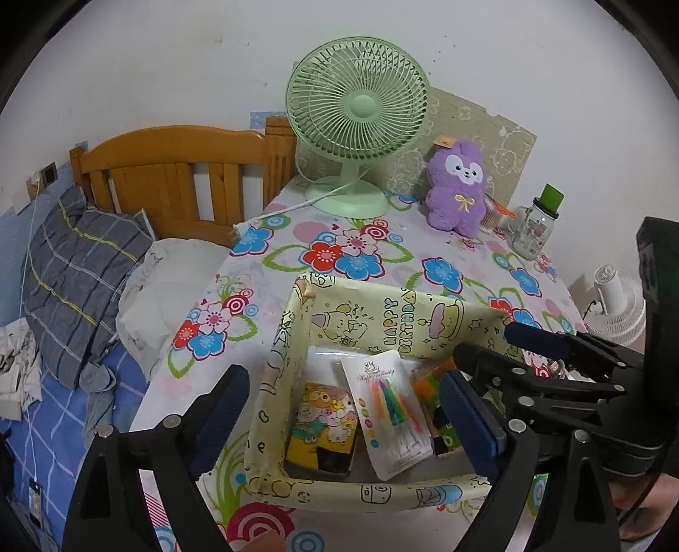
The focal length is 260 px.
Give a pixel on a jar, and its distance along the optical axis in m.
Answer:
[532, 229], 0.460 m

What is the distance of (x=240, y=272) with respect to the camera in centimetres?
32.7

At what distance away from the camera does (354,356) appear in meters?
0.255

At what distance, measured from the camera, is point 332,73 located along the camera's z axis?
0.846 feet

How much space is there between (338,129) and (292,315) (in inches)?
11.58

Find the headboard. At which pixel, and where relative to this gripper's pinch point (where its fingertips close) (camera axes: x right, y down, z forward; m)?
(183, 169), offset (-0.443, -0.389, 0.434)

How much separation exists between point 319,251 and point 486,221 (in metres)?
0.421

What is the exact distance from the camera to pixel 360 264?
378 millimetres

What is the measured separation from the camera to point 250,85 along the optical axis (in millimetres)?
429

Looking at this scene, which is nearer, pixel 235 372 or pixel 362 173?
pixel 235 372

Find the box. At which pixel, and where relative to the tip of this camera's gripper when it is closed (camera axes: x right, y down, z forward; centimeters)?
(296, 322), offset (-3.1, -1.7, 5.0)

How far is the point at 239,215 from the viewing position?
0.663 m

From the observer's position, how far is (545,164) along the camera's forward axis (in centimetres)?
45.6

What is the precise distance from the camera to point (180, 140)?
1.641 ft

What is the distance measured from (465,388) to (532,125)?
2.236ft

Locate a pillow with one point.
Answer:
[80, 271]

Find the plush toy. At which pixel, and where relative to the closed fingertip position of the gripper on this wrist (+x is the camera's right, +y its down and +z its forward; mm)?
(456, 187), offset (232, -256, 327)

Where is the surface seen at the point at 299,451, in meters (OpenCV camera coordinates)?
(-0.031, 0.113, 0.164)

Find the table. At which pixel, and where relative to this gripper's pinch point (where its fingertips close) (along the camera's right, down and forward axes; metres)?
[263,306], offset (-0.092, -0.024, 0.165)

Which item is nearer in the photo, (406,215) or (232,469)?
(232,469)

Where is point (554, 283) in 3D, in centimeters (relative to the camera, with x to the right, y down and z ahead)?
(50.4, -3.1, 46.8)

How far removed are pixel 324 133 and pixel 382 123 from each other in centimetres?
8.6

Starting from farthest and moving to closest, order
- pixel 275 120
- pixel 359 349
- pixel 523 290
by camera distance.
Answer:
pixel 275 120, pixel 523 290, pixel 359 349
